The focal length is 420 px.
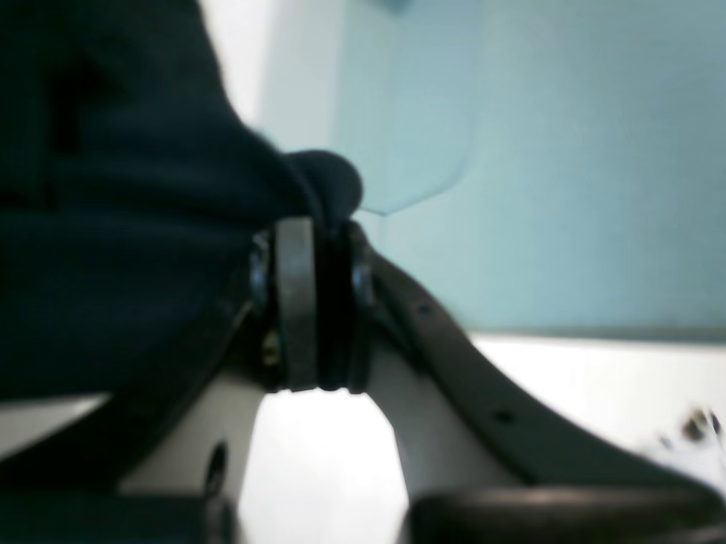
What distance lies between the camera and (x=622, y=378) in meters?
0.524

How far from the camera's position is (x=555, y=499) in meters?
0.040

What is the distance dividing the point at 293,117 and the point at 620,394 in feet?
1.610

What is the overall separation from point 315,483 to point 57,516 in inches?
11.41

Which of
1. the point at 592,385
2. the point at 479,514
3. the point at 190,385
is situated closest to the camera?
the point at 479,514

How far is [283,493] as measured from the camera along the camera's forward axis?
0.916ft

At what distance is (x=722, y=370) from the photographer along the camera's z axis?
2.251ft

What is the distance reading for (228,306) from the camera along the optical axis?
8.3cm

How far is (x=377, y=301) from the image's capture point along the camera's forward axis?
0.089m

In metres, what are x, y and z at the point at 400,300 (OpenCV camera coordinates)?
(0.007, 0.006, 0.085)

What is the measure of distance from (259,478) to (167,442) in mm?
249

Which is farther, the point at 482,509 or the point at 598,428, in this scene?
the point at 598,428

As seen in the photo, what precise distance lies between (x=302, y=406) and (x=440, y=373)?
9.64 inches

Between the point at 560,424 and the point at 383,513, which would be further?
the point at 383,513

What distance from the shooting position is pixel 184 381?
0.205ft

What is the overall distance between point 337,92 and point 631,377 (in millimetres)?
488

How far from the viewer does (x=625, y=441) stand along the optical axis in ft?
1.692

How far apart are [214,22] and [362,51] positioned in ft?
0.388

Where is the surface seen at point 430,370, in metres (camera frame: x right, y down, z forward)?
(0.011, 0.016, 0.068)

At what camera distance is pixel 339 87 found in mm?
322

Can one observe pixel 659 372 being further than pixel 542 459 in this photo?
Yes

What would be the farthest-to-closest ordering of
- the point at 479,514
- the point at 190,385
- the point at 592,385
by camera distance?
the point at 592,385 > the point at 190,385 > the point at 479,514

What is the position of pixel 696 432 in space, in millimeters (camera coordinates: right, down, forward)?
(466, 226, 621)
